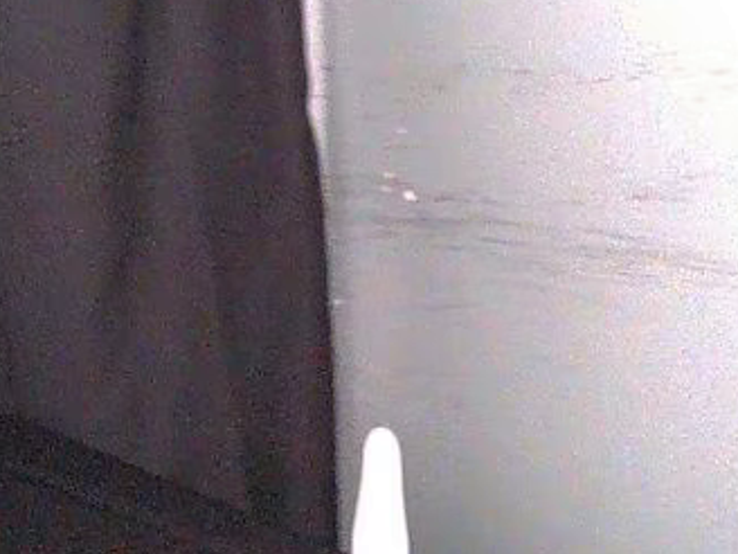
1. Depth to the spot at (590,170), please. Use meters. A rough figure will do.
The camera sees the spot at (590,170) at a depth of 0.72 m.
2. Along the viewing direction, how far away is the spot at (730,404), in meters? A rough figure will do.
From the viewpoint of this photo, the spot at (730,404) is 0.68 m away.
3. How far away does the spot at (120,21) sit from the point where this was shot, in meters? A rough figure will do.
The camera is separated from the spot at (120,21) by 0.76 m.
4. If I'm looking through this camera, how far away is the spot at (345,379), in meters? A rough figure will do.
From the lens, the spot at (345,379) is about 0.91 m away.
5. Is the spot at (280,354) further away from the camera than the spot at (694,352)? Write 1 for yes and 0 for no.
1
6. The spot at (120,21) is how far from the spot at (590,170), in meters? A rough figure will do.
The spot at (120,21) lies at a distance from the spot at (590,170) of about 0.42 m.
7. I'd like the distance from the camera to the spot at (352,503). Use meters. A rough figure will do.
The spot at (352,503) has a depth from the camera of 0.93 m.
